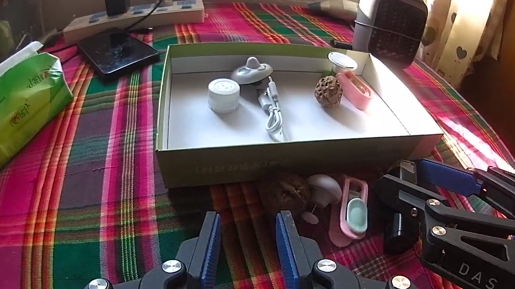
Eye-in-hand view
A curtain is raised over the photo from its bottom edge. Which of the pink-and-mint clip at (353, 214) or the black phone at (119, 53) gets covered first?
the pink-and-mint clip

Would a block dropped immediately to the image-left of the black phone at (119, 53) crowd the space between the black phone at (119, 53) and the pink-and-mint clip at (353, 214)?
no

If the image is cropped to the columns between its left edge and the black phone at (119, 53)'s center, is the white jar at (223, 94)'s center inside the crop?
no

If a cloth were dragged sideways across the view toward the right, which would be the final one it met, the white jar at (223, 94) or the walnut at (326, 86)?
the walnut

